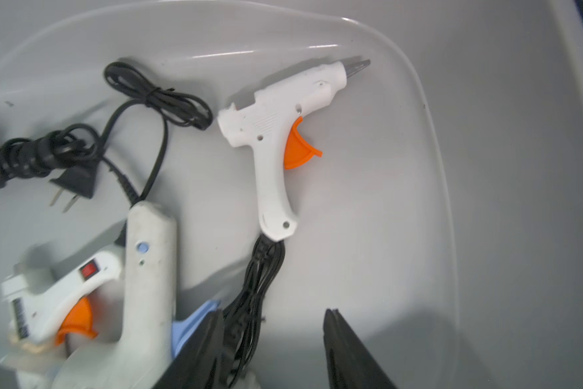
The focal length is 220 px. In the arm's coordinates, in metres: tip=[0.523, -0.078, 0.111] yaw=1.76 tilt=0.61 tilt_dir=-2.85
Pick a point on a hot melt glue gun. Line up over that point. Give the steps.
Hot melt glue gun: at (275, 137)
Going straight down, the gripper lands at: (280, 278)
Gap right in the image ≈ -0.003 m
Gap up in the image ≈ 0.100 m
Image right, in the arm's axes = (cos(yaw), sin(yaw)) = (cos(1.76), sin(1.76)) = (-0.188, 0.982)
Image up, in the arm's axes = (-sin(yaw), cos(yaw)) = (-0.982, -0.188)
Move = gap right × image right + gap up × image up = -0.003 × (-0.188, 0.982) + 0.100 × (-0.982, -0.188) = (-0.098, -0.022) m
Goal = tip + move = (0.523, -0.078) + (-0.098, -0.022) = (0.425, -0.100) m
Distance to move = √((-0.098)² + (-0.022)²) = 0.100 m
Lined up already (within 0.02 m)? 0.100 ≥ 0.02, so no
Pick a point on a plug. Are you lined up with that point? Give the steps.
Plug: at (72, 182)
Going straight down, the gripper lands at: (280, 278)
Gap right in the image ≈ -0.175 m
Gap up in the image ≈ 0.072 m
Image right, in the arm's axes = (cos(yaw), sin(yaw)) = (cos(1.76), sin(1.76)) = (-0.188, 0.982)
Image up, in the arm's axes = (-sin(yaw), cos(yaw)) = (-0.982, -0.188)
Move = gap right × image right + gap up × image up = -0.175 × (-0.188, 0.982) + 0.072 × (-0.982, -0.188) = (-0.038, -0.185) m
Goal = tip + move = (0.523, -0.078) + (-0.038, -0.185) = (0.485, -0.263) m
Distance to move = √((-0.038)² + (-0.185)²) = 0.189 m
Lined up (within 0.02 m)? 0.189 ≥ 0.02, so no
